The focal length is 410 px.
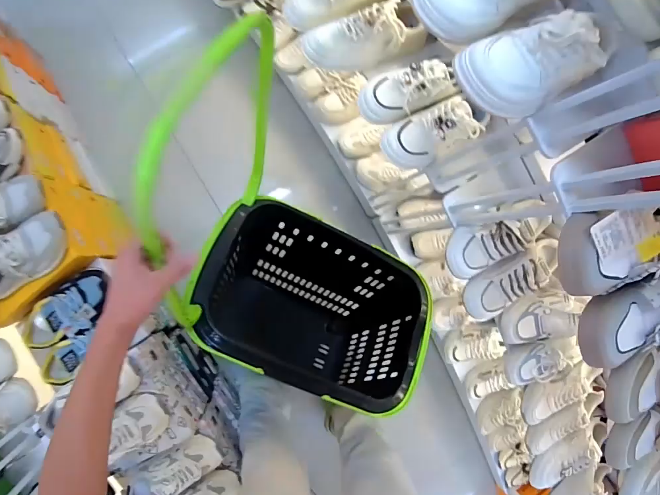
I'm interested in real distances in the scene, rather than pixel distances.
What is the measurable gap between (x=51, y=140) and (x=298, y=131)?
0.749 meters

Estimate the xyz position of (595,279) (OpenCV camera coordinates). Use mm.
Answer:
(304, 24, 391)

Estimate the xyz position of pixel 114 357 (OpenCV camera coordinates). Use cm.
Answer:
(-21.1, 10.4, 34.8)

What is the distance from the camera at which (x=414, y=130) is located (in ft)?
2.302

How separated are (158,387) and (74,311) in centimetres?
23.0

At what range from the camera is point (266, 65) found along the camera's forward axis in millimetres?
597

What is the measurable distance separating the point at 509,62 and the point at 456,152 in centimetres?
37.7

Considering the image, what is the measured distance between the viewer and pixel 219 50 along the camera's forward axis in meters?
0.373

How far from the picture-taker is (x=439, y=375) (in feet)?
4.215

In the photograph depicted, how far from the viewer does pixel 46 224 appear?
581 millimetres

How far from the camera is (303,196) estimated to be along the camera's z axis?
1.358 meters

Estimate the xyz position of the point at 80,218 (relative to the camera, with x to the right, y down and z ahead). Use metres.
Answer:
(-0.539, -0.081, 0.764)

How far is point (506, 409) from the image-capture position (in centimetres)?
117.7

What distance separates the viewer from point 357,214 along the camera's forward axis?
4.278 feet

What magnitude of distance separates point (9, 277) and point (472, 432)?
1470mm

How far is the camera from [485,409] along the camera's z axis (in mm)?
1224
